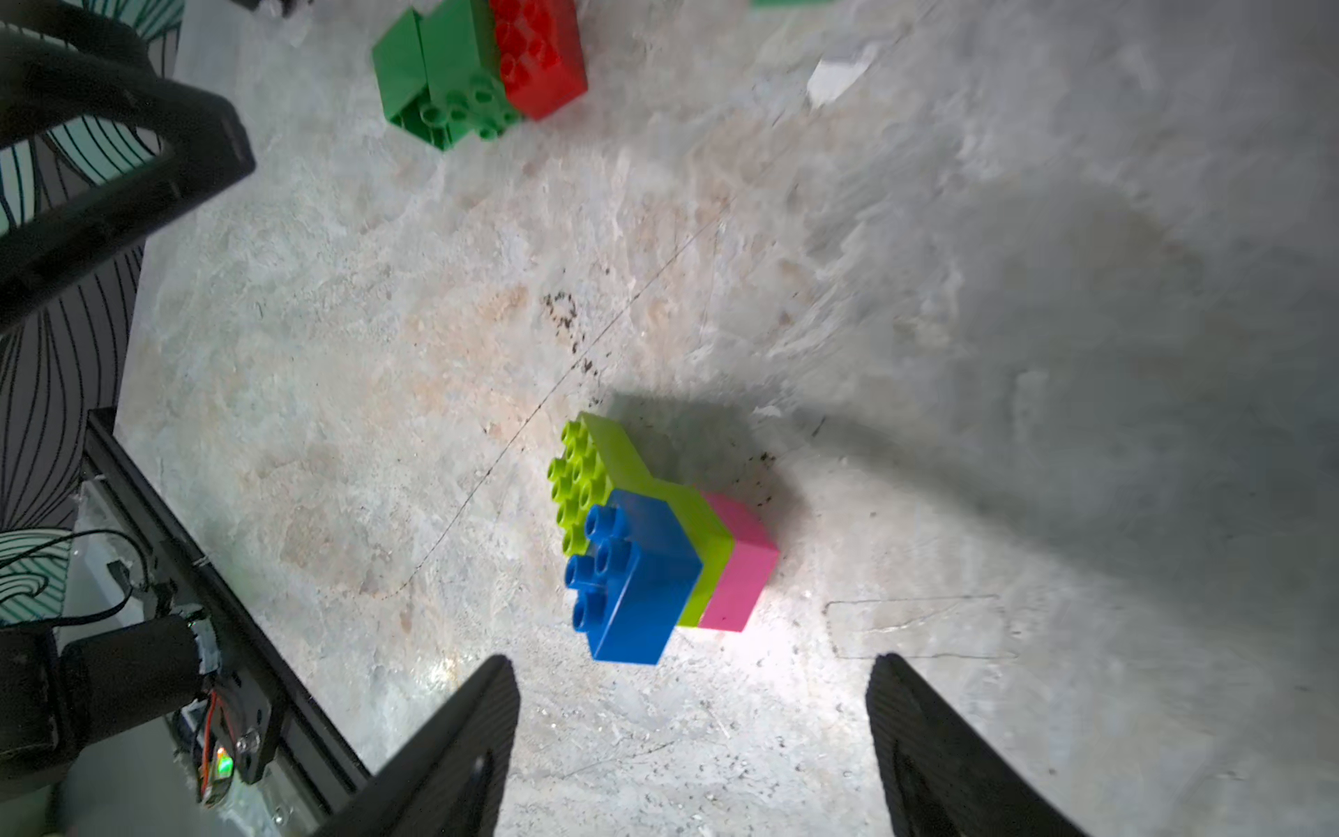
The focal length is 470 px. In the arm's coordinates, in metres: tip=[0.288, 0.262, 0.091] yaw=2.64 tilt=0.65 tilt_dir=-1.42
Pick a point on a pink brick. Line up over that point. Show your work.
Pink brick: pixel (755, 553)
Spot straight below the gripper: (771, 583)
Gap right in the picture ≈ -0.003 m
Gap up in the picture ≈ 0.011 m
Picture right, in the arm's axes = (cos(yaw), sin(yaw)) = (cos(2.64), sin(2.64)) = (-0.877, 0.481)
Picture up, in the arm's axes = (-sin(yaw), cos(yaw)) = (-0.481, -0.877)
Move = gap right * picture right + gap up * picture up = -0.003 * (-0.877, 0.481) + 0.011 * (-0.481, -0.877) = (-0.003, -0.011) m
New position = tip + move = (0.288, 0.262) + (-0.003, -0.011) = (0.285, 0.251) m
Length of the move = sqrt((-0.003)^2 + (-0.011)^2) = 0.011 m
Lined up before moving (within 0.02 m)? 0.011 < 0.02, so yes
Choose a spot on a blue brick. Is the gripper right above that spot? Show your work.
Blue brick: pixel (634, 579)
Spot straight below the gripper: (771, 583)
Gap right in the picture ≈ -0.021 m
Gap up in the picture ≈ 0.012 m
Picture right, in the arm's axes = (cos(yaw), sin(yaw)) = (cos(2.64), sin(2.64)) = (-0.877, 0.481)
Picture up, in the arm's axes = (-sin(yaw), cos(yaw)) = (-0.481, -0.877)
Move = gap right * picture right + gap up * picture up = -0.021 * (-0.877, 0.481) + 0.012 * (-0.481, -0.877) = (0.013, -0.021) m
New position = tip + move = (0.288, 0.262) + (0.013, -0.021) = (0.301, 0.241) m
Length of the move = sqrt(0.013^2 + (-0.021)^2) = 0.025 m
Lined up (within 0.02 m)? 0.025 >= 0.02, so no
